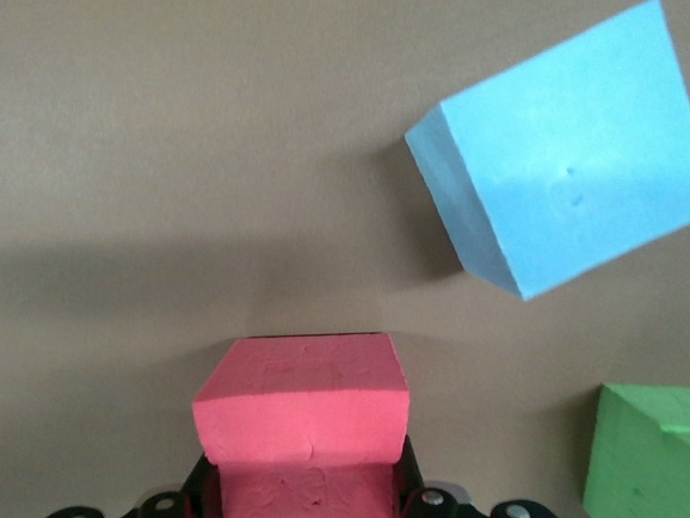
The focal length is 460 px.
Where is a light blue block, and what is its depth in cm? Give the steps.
Position in the image: (565, 166)
Edges: (526, 61), (618, 256)
Size in the image = sqrt((618 - 526)**2 + (256 - 61)**2) = 216 px
Actual size ~ 5.9 cm
Depth = focal length * actual size / size in the image = 460 * 5.9 / 216 = 12.6 cm
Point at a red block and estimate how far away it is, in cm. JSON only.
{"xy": [303, 411], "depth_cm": 12.6}
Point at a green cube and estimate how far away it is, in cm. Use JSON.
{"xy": [654, 473], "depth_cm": 16.1}
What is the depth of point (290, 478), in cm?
13.0
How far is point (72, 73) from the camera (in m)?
0.17
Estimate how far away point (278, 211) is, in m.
0.18
